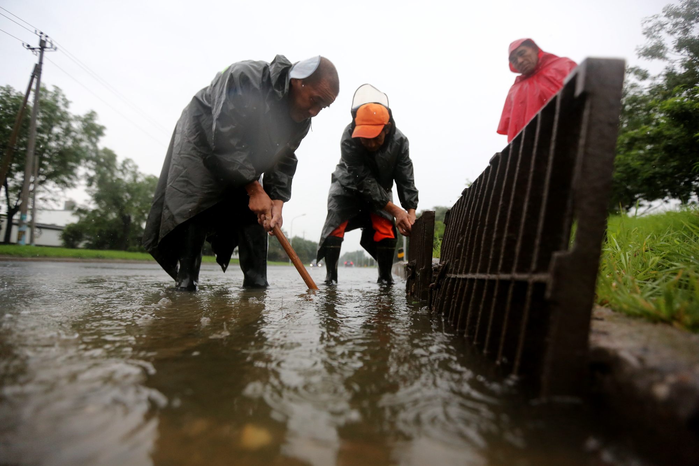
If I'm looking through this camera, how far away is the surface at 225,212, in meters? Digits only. 2.03
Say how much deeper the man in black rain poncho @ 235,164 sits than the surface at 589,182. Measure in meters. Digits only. 0.97
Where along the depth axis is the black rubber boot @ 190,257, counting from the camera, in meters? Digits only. 1.83
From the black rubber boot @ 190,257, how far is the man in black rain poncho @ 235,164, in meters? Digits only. 0.45
